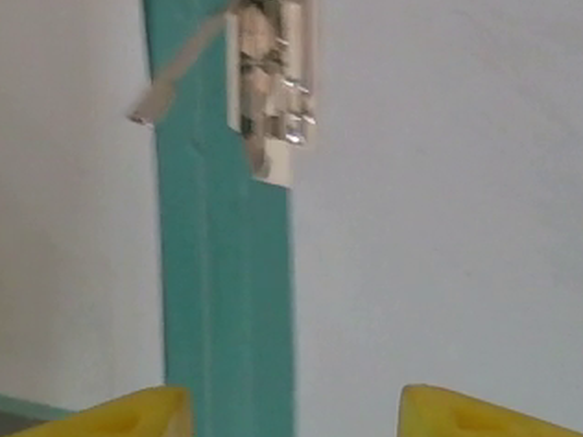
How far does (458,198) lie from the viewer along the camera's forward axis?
0.740 ft

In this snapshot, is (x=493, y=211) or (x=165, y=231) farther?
(x=165, y=231)

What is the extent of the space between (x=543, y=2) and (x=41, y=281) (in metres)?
0.23

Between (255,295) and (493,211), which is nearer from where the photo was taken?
(493,211)

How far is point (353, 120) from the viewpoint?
0.776 feet

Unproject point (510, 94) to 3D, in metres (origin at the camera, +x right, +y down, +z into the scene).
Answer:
(0.066, -0.037, 0.214)

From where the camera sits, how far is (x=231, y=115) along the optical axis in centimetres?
25.5

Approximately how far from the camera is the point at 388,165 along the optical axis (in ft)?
0.77

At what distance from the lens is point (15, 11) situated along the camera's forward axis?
296mm

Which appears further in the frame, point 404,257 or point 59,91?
point 59,91

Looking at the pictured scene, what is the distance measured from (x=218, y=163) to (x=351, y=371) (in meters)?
0.09

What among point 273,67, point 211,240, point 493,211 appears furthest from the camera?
point 211,240

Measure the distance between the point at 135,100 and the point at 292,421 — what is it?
0.13m

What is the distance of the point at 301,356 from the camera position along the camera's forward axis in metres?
0.26

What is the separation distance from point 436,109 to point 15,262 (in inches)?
7.74

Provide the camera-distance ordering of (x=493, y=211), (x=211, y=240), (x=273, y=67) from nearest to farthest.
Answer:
(x=493, y=211) < (x=273, y=67) < (x=211, y=240)

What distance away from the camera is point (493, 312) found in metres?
0.23

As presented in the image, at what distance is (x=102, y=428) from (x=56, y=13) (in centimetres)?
24.4

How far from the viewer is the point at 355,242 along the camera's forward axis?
0.24 metres

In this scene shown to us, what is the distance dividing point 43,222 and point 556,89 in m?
0.21

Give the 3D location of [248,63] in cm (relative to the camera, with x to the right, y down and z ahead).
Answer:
(-1.5, -5.4, 24.8)

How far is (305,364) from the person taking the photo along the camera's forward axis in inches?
10.21

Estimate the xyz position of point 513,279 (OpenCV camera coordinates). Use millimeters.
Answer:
(68, 18, 222)
